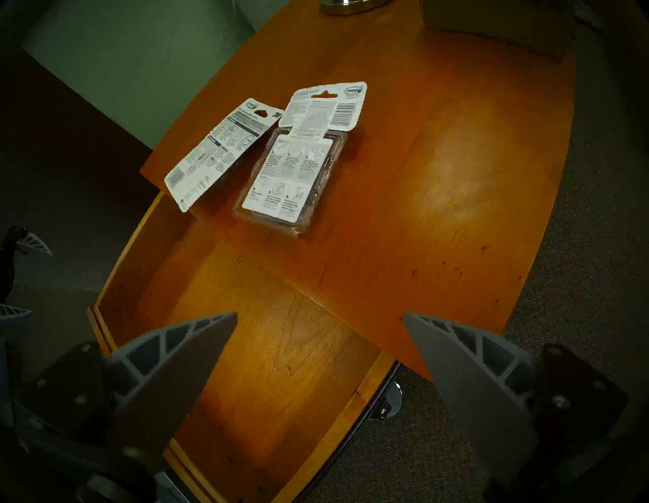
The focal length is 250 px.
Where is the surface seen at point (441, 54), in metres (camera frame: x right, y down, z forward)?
(0.151, -0.243, 0.264)

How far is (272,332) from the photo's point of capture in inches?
13.26

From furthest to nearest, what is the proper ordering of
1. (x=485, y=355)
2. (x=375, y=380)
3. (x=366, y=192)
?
(x=366, y=192), (x=375, y=380), (x=485, y=355)

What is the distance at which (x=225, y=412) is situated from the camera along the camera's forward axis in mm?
322

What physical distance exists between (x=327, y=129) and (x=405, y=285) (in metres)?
0.17

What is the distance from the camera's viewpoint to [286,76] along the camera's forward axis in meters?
0.35

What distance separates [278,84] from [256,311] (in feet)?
1.11

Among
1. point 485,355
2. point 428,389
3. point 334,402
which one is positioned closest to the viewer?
point 485,355

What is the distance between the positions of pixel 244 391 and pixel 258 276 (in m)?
0.16

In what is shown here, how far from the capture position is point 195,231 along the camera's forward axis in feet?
1.48

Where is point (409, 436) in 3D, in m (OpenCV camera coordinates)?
(0.260, 0.544, 0.642)

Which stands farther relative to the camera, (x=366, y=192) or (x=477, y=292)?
(x=366, y=192)

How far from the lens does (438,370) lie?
3.20 inches

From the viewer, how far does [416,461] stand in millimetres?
612

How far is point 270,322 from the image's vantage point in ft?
1.12

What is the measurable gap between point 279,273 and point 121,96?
0.75 metres

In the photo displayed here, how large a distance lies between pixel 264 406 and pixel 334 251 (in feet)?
0.77

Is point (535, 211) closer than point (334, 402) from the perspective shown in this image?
Yes

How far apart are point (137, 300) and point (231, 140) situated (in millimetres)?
373

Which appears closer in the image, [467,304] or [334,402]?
[467,304]

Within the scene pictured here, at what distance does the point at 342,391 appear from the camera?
0.927 feet

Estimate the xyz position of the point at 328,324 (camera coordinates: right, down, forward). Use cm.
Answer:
(1.1, 9.6, 31.4)

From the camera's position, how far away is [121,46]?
48.8cm
